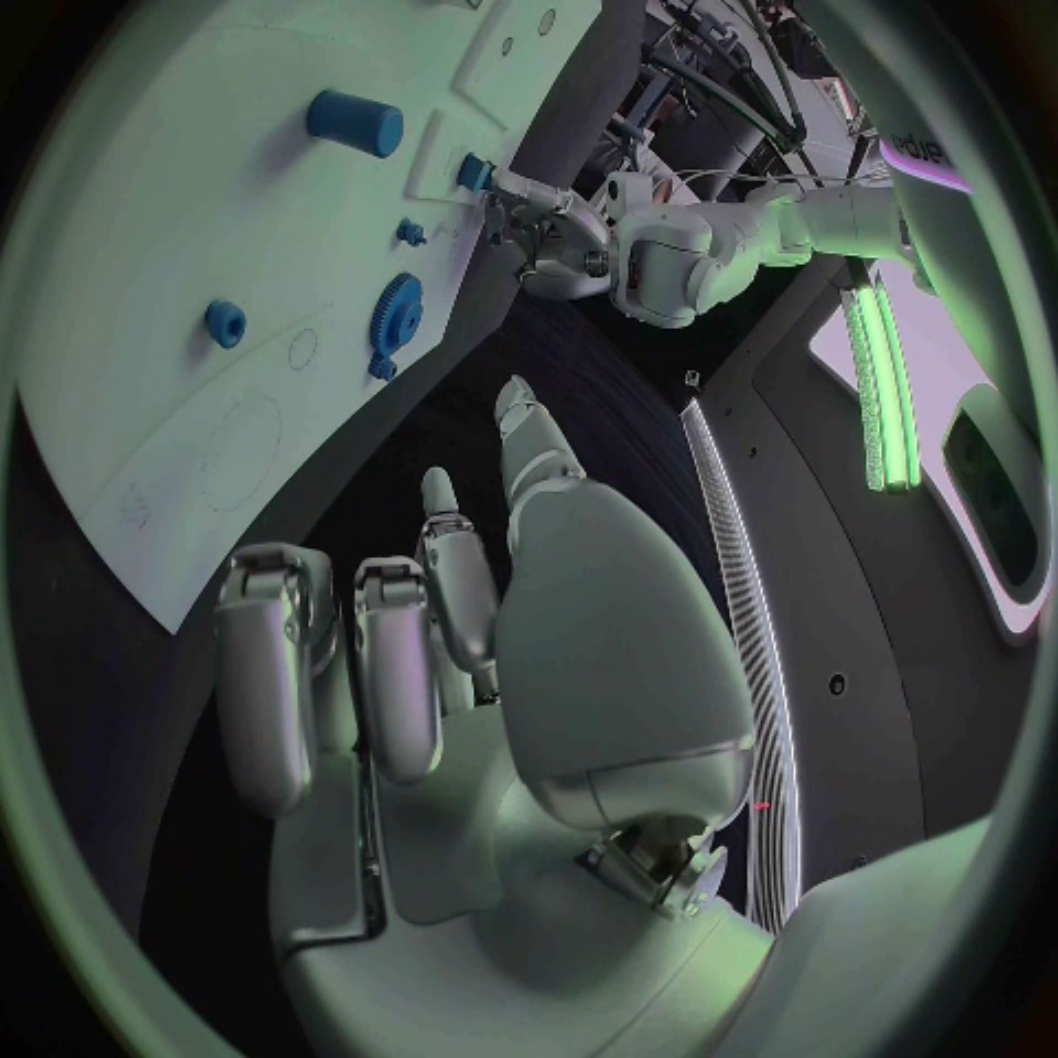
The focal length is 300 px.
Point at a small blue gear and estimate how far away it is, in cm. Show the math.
Location: (397, 314)
Edges: (369, 371), (416, 278)
Size in the image = √((416 − 369)² + (371 − 278)²) = 104 px
True size ≈ 7.7 cm
Distance from the camera = focal length × true size ÷ size in the image = 300 × 7.7 ÷ 104 = 22.2 cm
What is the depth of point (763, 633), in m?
1.22
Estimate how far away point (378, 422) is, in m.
0.34
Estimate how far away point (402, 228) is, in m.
0.16
